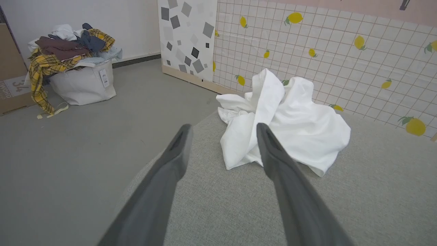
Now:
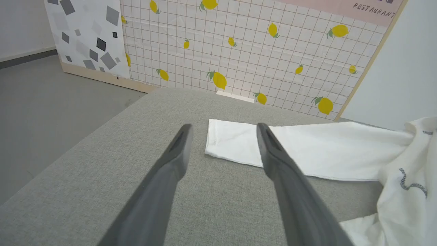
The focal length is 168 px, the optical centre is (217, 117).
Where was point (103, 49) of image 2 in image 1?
[196, 56]
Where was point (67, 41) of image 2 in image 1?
[170, 48]
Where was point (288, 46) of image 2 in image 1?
[375, 59]
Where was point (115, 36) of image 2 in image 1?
[207, 46]
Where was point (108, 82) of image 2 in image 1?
[193, 83]
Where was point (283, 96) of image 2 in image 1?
[363, 111]
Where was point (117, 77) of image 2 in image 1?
[202, 80]
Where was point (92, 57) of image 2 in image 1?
[186, 63]
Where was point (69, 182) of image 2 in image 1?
[208, 137]
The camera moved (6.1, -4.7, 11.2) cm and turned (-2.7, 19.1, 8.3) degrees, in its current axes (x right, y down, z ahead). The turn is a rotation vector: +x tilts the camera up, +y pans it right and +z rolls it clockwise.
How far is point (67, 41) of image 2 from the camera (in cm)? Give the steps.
Same point in image 1: (170, 48)
Lens distortion: too large to triangulate
Estimated depth ≈ 102.2 cm
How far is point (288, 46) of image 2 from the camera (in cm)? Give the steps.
Same point in image 1: (375, 59)
Lens distortion: too large to triangulate
Estimated depth ≈ 78.8 cm
